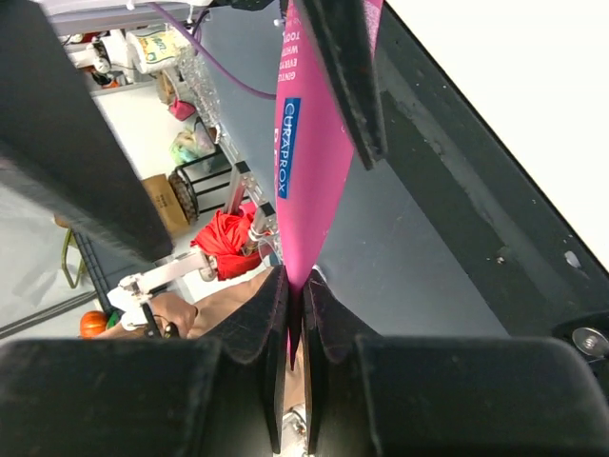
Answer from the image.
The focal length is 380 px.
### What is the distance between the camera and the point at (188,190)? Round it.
216 cm.

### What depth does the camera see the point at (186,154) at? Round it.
237 cm.

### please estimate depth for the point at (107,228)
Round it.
8 cm.

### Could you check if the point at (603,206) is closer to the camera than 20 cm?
No.

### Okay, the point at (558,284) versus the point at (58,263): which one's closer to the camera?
The point at (558,284).

